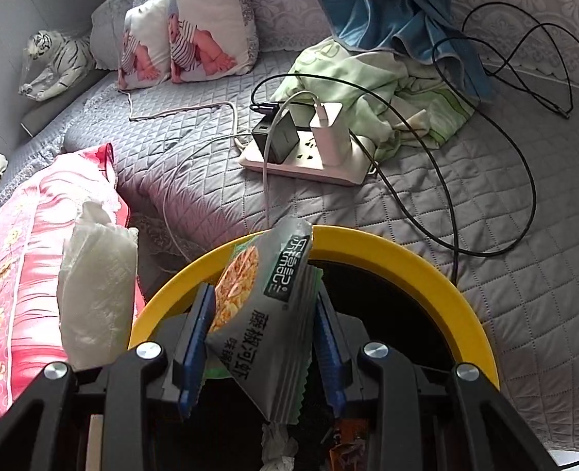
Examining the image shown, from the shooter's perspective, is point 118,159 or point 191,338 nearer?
point 191,338

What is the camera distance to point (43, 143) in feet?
4.06

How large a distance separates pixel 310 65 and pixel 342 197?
0.820ft

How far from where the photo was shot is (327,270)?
0.790 feet

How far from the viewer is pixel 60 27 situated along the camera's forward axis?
1.50 meters

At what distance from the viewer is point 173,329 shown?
9.3 cm

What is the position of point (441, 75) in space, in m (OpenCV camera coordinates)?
(0.215, -0.214, 0.360)

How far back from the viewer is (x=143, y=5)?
95.1cm

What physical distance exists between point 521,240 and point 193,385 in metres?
0.34

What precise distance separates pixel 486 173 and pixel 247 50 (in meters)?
0.72

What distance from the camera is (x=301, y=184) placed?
424 millimetres

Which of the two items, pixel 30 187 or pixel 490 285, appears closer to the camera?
pixel 490 285

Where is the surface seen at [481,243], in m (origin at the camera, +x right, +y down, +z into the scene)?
(0.201, 0.012, 0.287)

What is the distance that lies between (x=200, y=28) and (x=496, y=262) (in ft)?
3.05

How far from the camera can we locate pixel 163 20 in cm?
91.3

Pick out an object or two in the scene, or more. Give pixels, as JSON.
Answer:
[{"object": "grey quilted sofa", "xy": [547, 261]}]

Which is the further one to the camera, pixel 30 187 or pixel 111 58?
pixel 111 58

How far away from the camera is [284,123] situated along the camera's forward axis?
0.41 m
